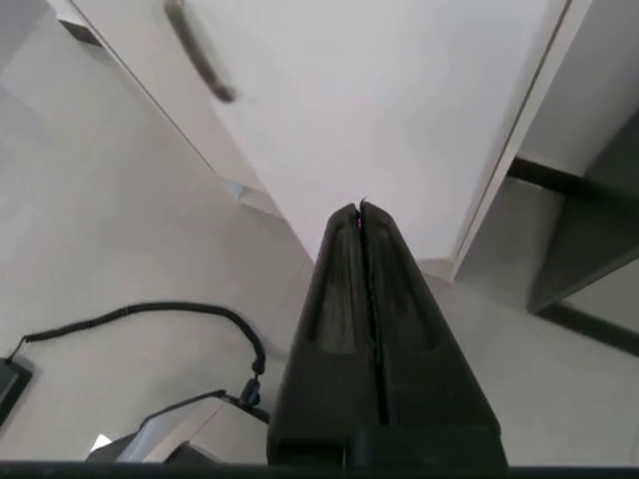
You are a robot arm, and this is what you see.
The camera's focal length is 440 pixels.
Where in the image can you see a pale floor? (x=63, y=173)
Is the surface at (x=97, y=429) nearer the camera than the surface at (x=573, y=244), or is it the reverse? surface at (x=573, y=244)
